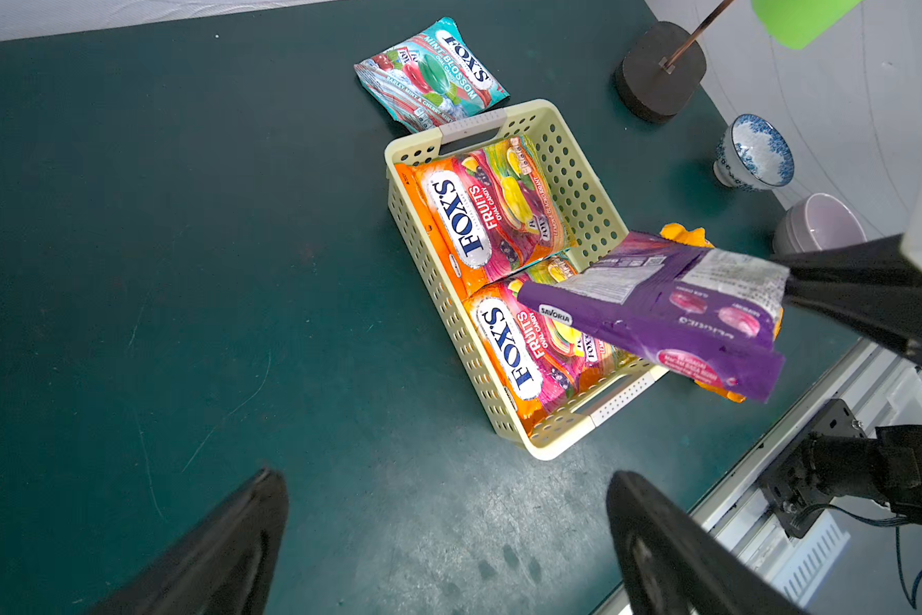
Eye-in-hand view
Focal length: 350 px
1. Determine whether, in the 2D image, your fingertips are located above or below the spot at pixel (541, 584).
above
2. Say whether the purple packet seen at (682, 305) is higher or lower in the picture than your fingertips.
higher
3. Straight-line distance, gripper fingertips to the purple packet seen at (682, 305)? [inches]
6 inches
